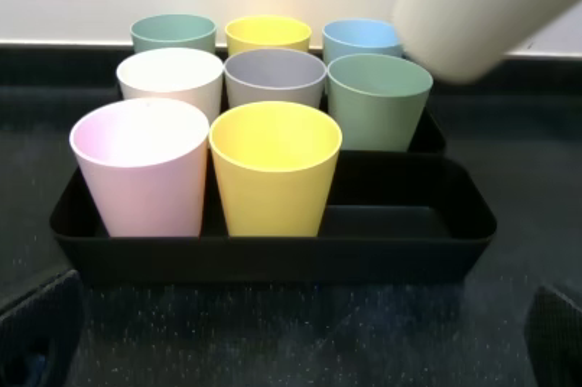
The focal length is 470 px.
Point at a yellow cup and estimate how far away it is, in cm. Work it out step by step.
Location: (276, 137)
Edges: (275, 101), (275, 234)
Size in pixels = 234 - 101 = 133 px
Actual size ≈ 8.2 cm
Depth = focal length × actual size / size in pixels = 470 × 8.2 / 133 = 29.0 cm
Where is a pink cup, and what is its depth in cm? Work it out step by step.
Location: (137, 142)
Edges: (139, 98), (139, 236)
Size in pixels = 236 - 98 = 138 px
Actual size ≈ 8.2 cm
Depth = focal length × actual size / size in pixels = 470 × 8.2 / 138 = 27.9 cm
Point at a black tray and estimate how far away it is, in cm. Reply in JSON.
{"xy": [392, 202], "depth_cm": 34.2}
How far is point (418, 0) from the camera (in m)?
0.218
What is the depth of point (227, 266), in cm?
26.6
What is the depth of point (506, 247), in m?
0.320
